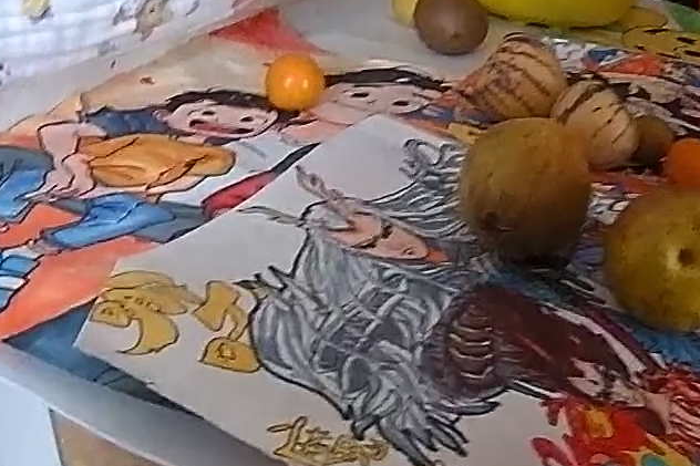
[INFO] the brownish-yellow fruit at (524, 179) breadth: 5cm
